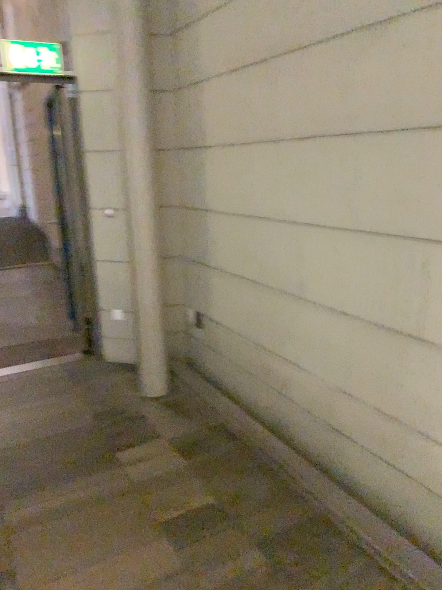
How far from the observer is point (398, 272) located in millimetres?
1970

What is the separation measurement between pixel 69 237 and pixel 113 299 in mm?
647

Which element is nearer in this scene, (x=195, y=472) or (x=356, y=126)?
(x=356, y=126)

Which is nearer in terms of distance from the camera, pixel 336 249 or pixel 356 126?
pixel 356 126

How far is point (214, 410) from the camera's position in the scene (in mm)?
3078

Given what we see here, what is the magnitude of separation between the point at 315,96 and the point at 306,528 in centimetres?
191

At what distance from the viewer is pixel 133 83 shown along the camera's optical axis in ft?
9.44

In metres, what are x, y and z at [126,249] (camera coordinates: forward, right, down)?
(3.28, -0.63, -0.27)

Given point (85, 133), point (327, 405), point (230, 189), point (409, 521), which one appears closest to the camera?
point (409, 521)

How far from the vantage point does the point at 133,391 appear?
339 centimetres

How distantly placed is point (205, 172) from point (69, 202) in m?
1.27

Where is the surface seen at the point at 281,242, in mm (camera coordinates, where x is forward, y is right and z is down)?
(2617, 325, -249)

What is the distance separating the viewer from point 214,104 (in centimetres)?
298

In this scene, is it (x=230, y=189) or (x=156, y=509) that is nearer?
(x=156, y=509)

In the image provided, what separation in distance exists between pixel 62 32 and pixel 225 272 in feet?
6.87

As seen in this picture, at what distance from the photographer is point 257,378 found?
3039mm

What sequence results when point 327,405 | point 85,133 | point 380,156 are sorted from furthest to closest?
point 85,133, point 327,405, point 380,156

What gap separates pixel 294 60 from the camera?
230cm

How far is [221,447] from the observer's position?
8.93 ft

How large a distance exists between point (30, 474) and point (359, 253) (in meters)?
1.97

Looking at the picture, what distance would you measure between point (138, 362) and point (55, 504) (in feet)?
3.84

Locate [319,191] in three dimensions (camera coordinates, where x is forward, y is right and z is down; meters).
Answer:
(2.30, 0.47, -0.46)

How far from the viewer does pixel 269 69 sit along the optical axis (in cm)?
248
